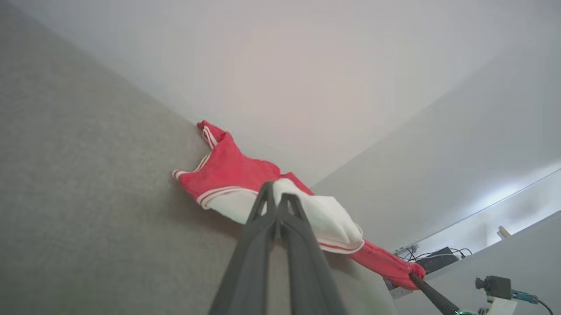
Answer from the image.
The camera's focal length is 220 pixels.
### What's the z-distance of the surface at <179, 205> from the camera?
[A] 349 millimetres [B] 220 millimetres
B

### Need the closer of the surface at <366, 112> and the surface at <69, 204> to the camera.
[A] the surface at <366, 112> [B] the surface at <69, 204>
B

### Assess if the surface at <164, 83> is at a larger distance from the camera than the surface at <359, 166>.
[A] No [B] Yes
A

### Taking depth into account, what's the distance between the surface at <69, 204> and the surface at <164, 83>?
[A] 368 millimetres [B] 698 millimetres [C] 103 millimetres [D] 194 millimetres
A

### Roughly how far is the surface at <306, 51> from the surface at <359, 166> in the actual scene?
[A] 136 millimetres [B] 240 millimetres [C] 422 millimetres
C

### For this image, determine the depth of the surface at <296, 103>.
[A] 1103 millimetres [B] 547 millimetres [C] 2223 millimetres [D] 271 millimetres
B

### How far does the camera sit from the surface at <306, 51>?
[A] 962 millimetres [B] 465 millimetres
B

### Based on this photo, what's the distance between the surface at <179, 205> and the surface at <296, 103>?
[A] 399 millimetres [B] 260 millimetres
A

